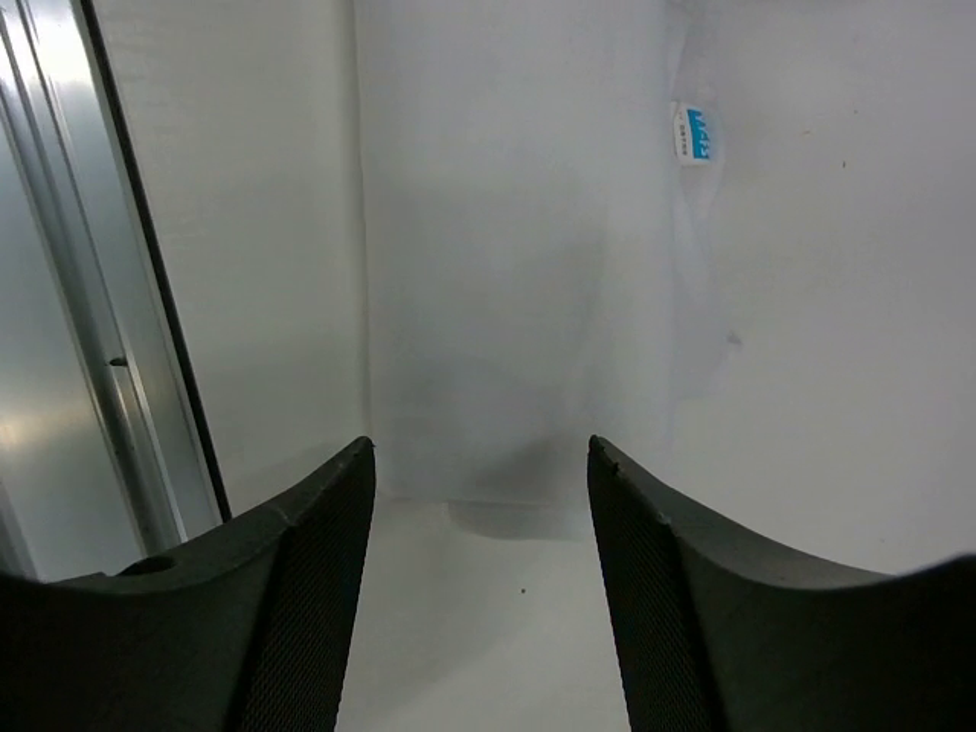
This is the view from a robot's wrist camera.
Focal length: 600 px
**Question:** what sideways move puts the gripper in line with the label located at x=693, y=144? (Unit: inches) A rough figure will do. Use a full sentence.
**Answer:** The lateral offset of the label located at x=693, y=144 from the gripper fingertips is 3 inches to the right.

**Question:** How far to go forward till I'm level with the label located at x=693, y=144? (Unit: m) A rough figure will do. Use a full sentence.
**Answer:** Moving straight along its axis, the tool tip reaches the level of the label located at x=693, y=144 after 0.14 metres.

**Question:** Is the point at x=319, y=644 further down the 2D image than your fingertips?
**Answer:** Yes.

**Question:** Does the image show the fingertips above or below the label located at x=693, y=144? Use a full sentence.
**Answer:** The fingertips appear below the label located at x=693, y=144 in the image.

